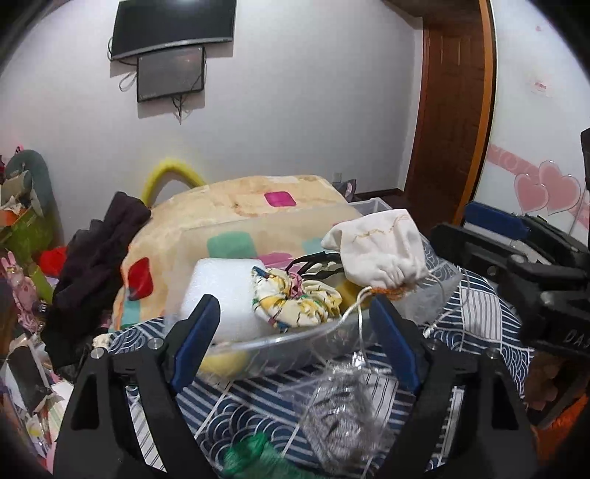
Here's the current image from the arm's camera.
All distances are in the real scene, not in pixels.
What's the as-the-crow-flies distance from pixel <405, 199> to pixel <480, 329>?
roughly 2.263 metres
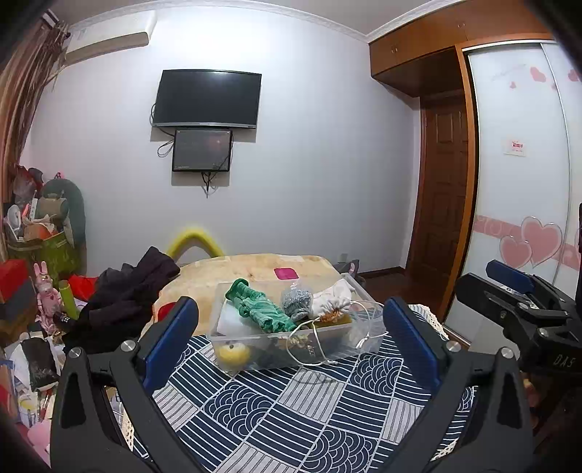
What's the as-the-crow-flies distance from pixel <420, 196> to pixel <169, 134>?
roughly 2.362 metres
